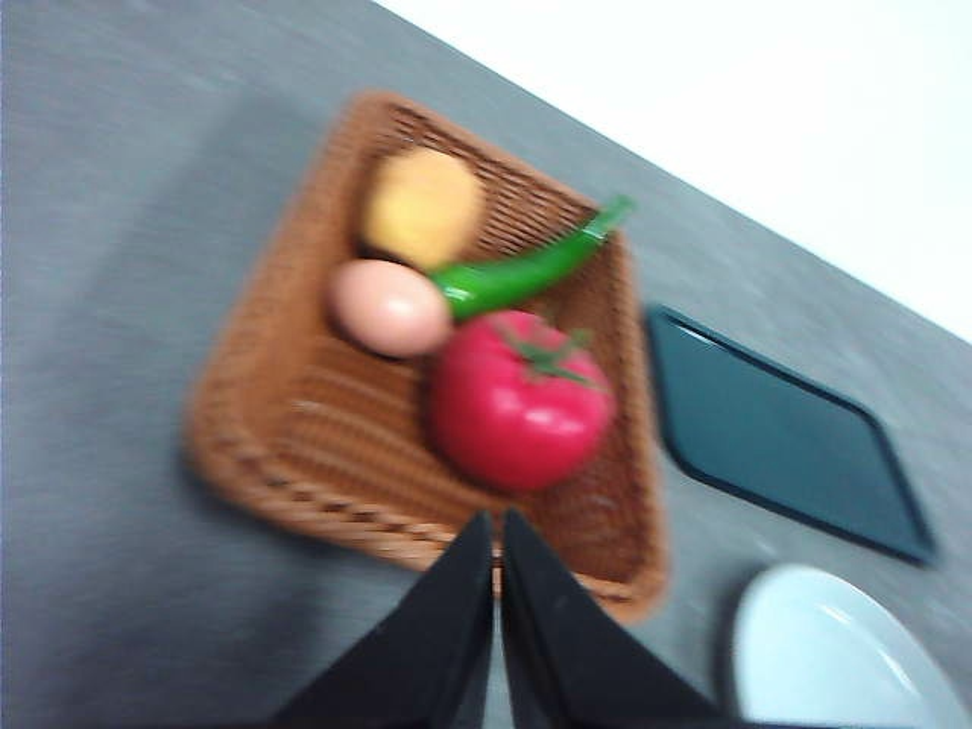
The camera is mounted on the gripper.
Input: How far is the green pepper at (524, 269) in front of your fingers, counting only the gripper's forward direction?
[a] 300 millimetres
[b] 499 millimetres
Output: a
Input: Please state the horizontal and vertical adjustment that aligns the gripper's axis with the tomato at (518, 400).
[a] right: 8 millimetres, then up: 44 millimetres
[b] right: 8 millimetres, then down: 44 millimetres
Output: b
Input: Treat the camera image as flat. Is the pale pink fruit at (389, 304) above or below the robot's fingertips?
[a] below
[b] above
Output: b
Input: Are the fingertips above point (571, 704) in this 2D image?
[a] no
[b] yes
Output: b
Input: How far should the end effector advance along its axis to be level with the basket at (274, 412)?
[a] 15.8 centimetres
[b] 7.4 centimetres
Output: a
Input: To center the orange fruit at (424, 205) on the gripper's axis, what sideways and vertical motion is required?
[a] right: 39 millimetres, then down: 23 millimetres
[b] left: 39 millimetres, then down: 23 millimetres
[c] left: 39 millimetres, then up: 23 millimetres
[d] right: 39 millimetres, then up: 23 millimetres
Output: c
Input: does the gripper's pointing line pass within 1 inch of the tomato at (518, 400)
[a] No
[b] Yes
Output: a
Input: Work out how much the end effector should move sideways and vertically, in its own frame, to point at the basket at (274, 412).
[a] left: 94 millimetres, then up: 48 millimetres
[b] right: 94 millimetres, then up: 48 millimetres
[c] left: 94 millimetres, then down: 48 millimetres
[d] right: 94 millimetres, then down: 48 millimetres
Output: c
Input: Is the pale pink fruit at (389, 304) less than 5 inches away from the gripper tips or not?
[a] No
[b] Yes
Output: a
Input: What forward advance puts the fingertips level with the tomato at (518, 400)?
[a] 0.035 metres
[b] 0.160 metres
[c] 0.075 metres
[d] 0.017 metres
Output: b
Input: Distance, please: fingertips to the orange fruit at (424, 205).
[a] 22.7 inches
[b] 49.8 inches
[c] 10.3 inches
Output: c
